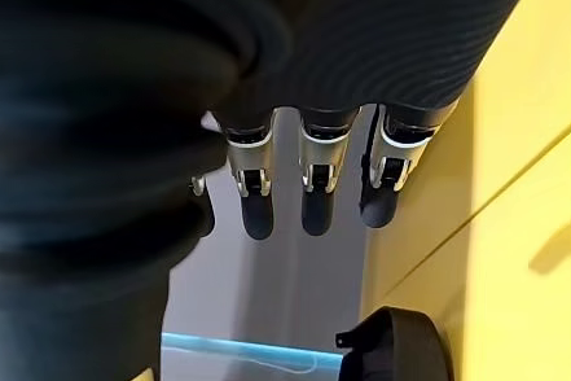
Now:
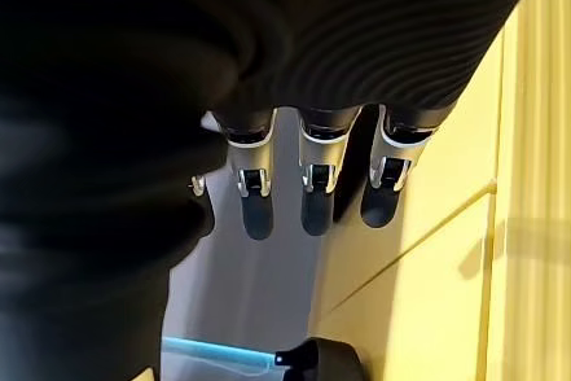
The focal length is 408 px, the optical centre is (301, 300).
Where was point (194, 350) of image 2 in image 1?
[240, 350]
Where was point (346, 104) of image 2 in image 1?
on the gripper
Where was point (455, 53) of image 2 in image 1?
on the gripper
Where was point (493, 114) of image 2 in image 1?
out of view
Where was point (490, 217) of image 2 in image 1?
out of view
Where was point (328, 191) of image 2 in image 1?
on the gripper
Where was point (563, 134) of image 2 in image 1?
out of view
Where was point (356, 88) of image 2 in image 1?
on the gripper
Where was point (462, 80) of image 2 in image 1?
on the gripper
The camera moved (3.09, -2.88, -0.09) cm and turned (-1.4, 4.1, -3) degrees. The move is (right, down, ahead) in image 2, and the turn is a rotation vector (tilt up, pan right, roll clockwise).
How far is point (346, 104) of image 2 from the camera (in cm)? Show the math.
Same point in image 1: it moves with the camera, so can't triangulate
Estimated depth ≈ 8.5 cm
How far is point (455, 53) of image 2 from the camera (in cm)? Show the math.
Same point in image 1: it moves with the camera, so can't triangulate
Estimated depth ≈ 7.5 cm
